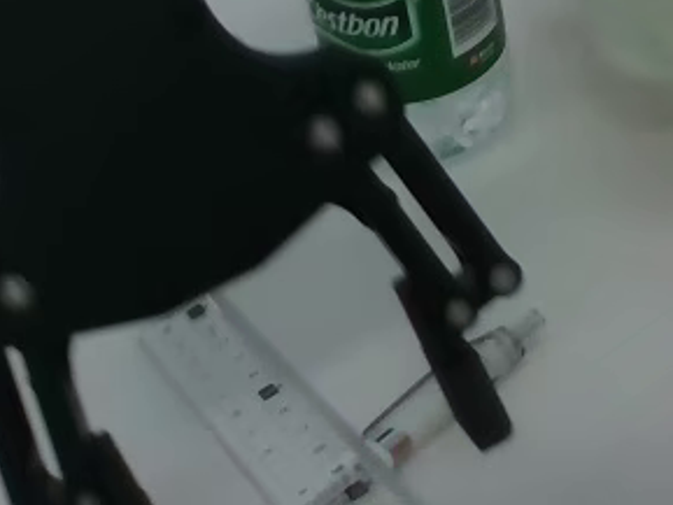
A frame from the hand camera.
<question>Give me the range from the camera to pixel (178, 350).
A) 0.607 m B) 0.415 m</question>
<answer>B)</answer>
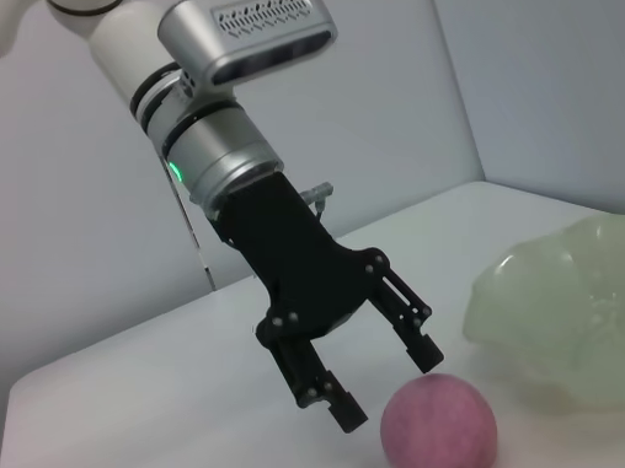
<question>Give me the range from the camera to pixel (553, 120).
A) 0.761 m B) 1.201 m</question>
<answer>A)</answer>
